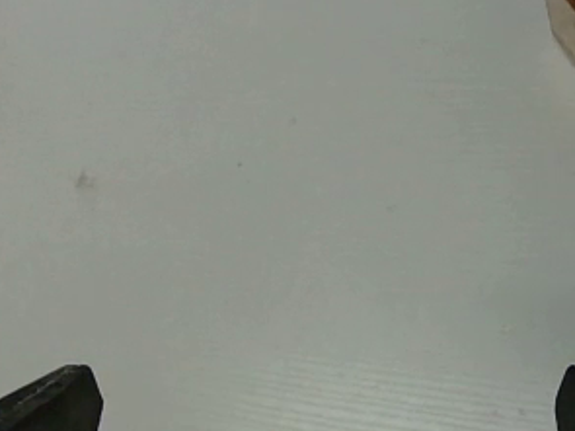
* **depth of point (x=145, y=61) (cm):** 50.7
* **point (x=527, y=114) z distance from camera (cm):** 38.9
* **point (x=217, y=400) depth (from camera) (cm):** 39.4
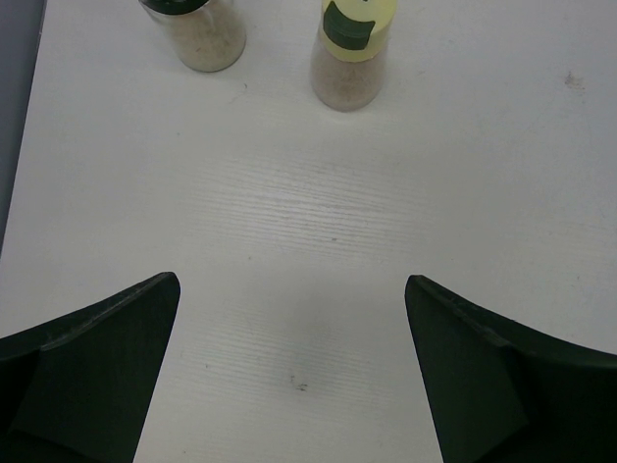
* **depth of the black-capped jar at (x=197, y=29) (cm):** 27.8
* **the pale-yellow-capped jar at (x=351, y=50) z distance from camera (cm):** 24.8
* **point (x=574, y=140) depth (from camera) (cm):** 33.2
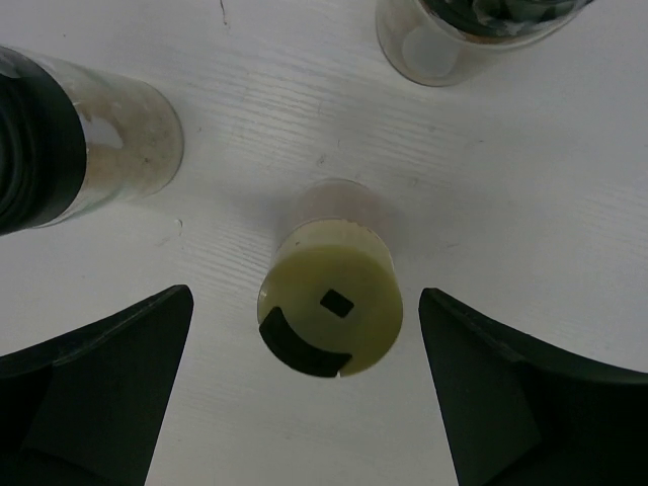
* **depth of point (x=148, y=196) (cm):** 22.5
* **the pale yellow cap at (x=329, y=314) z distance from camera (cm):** 12.4
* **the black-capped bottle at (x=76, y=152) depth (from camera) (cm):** 12.9
